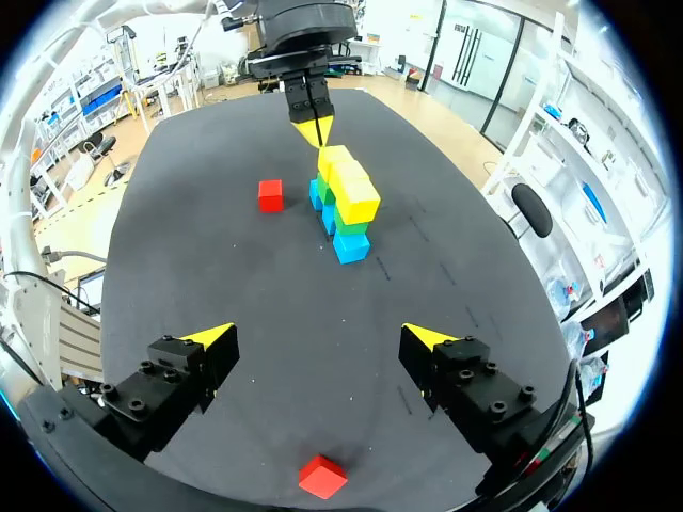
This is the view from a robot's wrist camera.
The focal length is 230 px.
[request] Let me know the depth of the spot at (310, 116). A rough figure will do.
[reply] 21 cm.
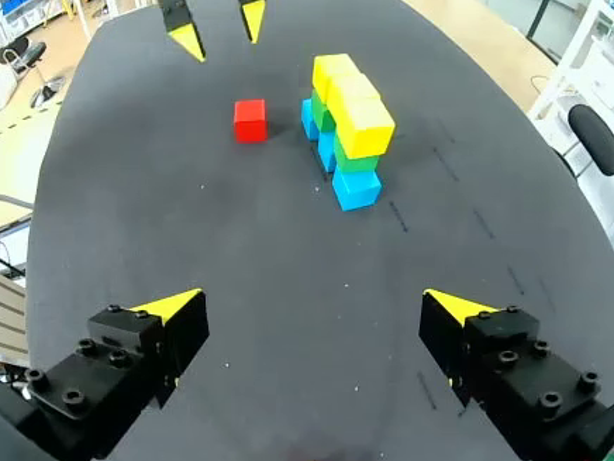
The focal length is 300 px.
[request] Let me know the depth of the spot at (520, 157). A rough figure will do.
[reply] 30 cm.
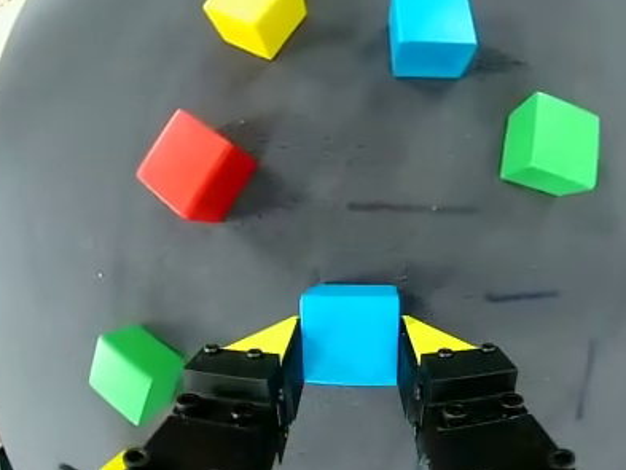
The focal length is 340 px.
[request] Let me know the depth of the spot at (255, 378). A rough figure will do.
[reply] 7 cm.
